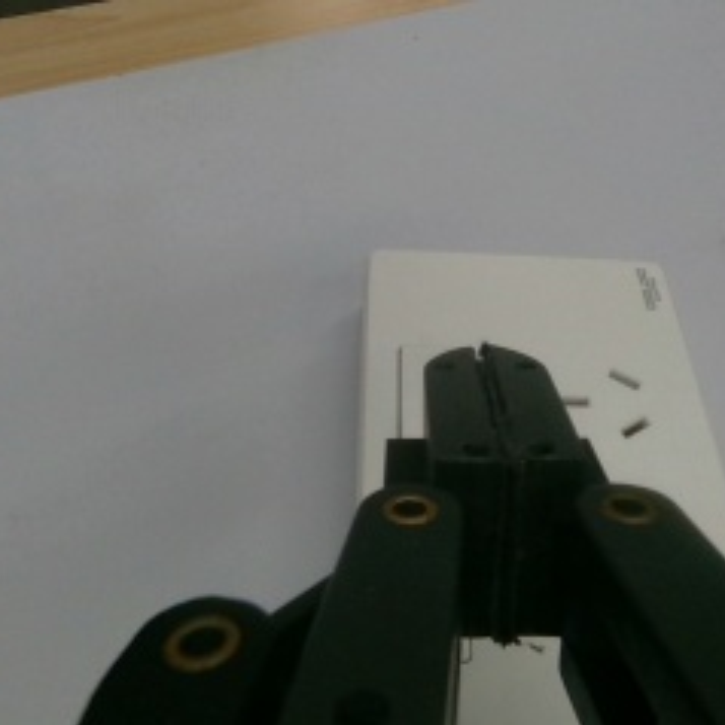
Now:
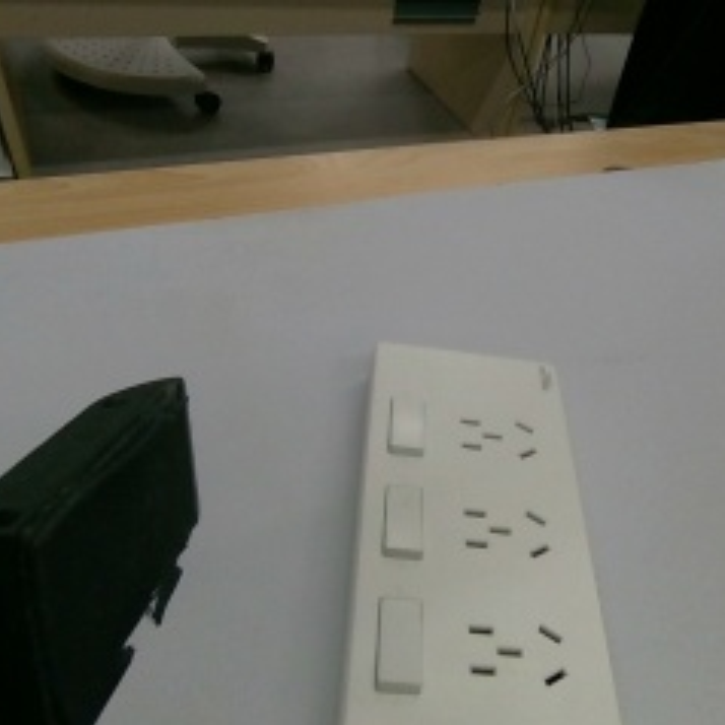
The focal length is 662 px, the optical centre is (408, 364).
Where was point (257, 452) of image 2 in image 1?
[191, 448]
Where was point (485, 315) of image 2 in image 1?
[535, 186]
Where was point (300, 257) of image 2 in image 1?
[251, 121]
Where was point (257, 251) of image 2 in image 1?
[187, 118]
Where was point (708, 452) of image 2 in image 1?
out of view
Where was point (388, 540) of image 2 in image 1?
hidden
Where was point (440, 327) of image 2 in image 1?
[468, 212]
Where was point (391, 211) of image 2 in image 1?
[384, 42]
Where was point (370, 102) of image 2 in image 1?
out of view
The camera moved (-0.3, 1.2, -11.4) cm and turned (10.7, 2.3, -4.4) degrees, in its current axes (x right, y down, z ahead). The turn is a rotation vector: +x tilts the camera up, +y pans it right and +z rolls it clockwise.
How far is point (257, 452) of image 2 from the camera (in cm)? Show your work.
In image 1: (191, 448)
Lens distortion: small
Corrected for the turn = (191, 448) rotated by (-10.7, -2.3, 4.4) degrees = (141, 561)
Disparity in x = 141 − 257 = -116 px
Pixels from centre = 141 − 408 = -267 px
Depth = (focal length × move right − pixels from centre × move ahead) / disparity = (662 × (-0.3) − (-267) × (-11.4)) / (-116) = (-198.6 − 3043.8) / (-116) = -3242.4 / (-116) = 28.0 cm
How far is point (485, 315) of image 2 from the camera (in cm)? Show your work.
In image 1: (535, 186)
Lens distortion: small
Corrected for the turn = (535, 186) rotated by (-10.7, -2.3, 4.4) degrees = (512, 323)
Disparity in x = 512 − 485 = 27 px
Pixels from centre = 512 − 408 = 104 px
Depth = (focal length × move right − pixels from centre × move ahead) / disparity = (662 × (-0.3) − 104 × (-11.4)) / 27 = (-198.6 − (-1185.6)) / 27 = 987 / 27 = 36.6 cm
